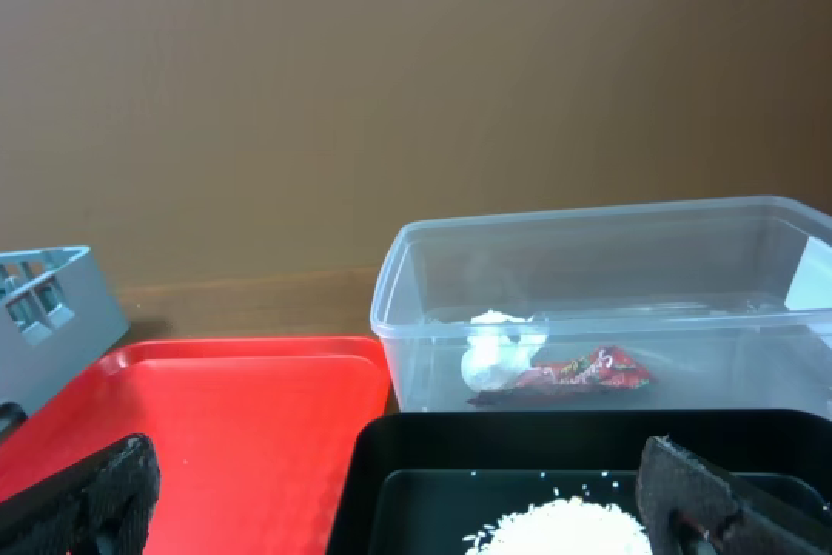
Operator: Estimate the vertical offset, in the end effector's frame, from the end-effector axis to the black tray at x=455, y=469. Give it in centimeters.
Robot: For the arm to point straight at the black tray at x=455, y=469, its up/down shift in the gripper's own frame is 17.4 centimeters down.
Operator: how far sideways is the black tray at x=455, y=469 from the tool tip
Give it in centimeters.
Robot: Roughly 3.6 centimeters to the right for the black tray at x=455, y=469.
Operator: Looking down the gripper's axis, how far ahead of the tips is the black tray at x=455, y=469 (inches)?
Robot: I'd say 6.7 inches.
